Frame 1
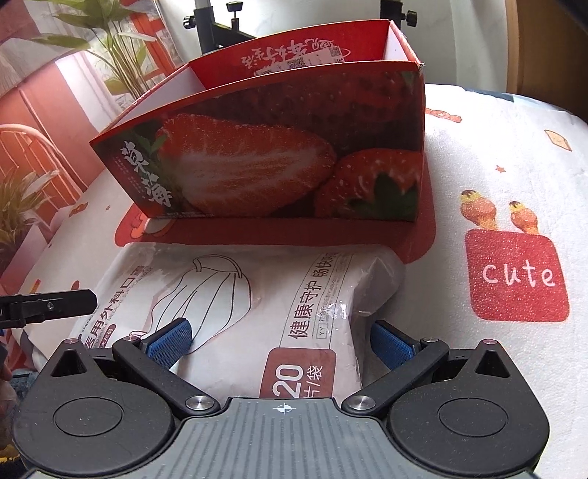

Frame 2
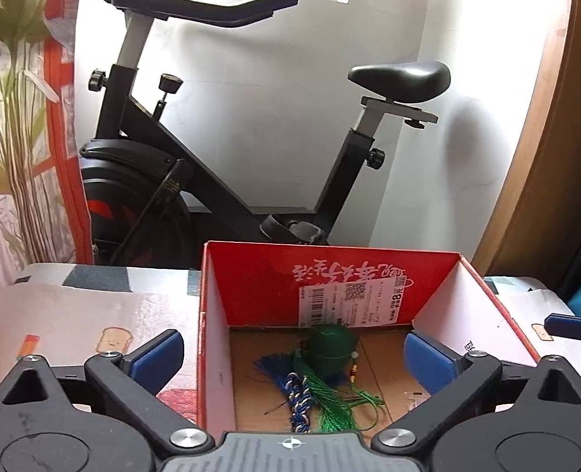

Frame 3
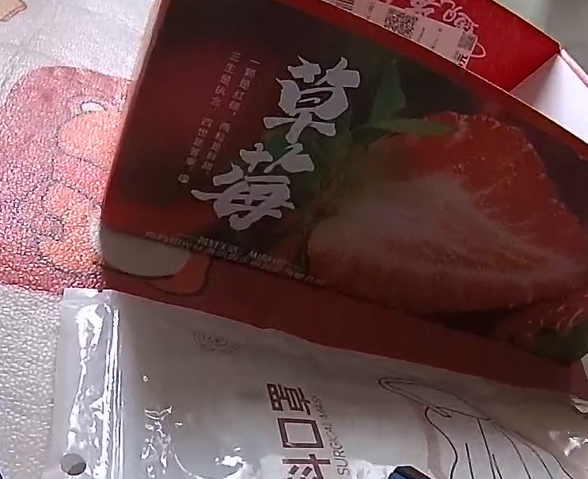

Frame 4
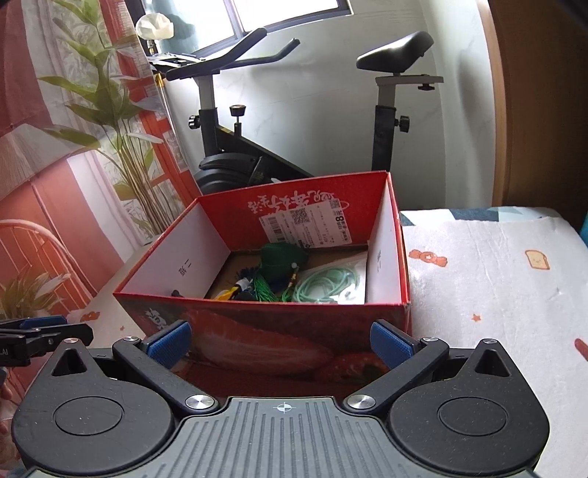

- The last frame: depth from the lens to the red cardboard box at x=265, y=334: 22.1 cm
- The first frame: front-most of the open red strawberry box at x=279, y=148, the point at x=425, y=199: the open red strawberry box at x=279, y=148
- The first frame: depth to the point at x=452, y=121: 26.2 cm
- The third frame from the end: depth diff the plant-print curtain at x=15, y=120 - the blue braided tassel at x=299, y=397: 5.2 cm
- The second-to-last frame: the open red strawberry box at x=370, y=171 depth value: 23.4 cm
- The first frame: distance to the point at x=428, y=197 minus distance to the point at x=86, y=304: 5.0 cm
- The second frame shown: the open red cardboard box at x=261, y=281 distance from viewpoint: 36.8 cm
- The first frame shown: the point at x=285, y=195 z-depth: 21.4 cm
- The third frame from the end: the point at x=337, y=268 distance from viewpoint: 37.4 cm
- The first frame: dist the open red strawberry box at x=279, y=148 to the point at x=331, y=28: 22.4 cm
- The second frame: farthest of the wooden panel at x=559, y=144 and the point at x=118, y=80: the point at x=118, y=80
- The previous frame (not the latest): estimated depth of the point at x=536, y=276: 28.3 cm
